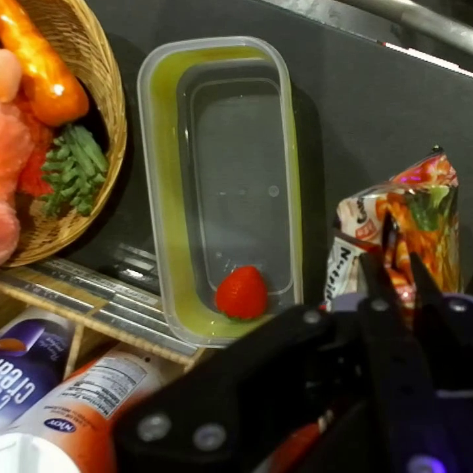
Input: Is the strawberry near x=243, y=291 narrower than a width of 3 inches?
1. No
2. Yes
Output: 2.
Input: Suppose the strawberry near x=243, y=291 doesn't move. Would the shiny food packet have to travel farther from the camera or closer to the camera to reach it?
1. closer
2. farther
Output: 2.
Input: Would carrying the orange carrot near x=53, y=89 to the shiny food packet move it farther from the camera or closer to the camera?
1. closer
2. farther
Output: 1.
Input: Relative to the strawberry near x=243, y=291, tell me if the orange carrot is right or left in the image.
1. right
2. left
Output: 2.
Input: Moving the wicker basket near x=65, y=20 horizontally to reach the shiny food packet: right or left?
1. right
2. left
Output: 1.
